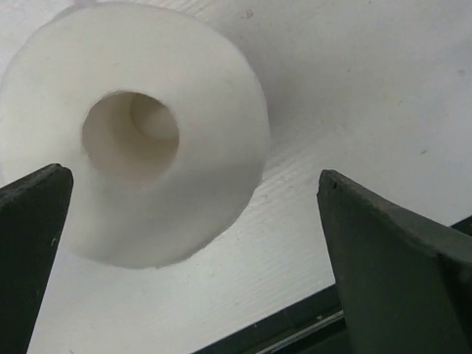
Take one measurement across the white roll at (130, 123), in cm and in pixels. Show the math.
True size ≈ 10.7 cm
Opposite edges: (40, 29), (228, 225)
Apparent size = √((228 − 40)² + (225 − 29)²) = 272 px
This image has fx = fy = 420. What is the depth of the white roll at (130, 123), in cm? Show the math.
Distance from the camera = focal length × true size / apparent size = 420 × 10.7 / 272 = 16.5 cm
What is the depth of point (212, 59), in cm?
16.5
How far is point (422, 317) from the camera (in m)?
0.08
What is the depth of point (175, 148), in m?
0.19
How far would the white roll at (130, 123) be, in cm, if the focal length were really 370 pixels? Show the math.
Distance from the camera = focal length × true size / apparent size = 370 × 10.7 / 272 = 14.6 cm
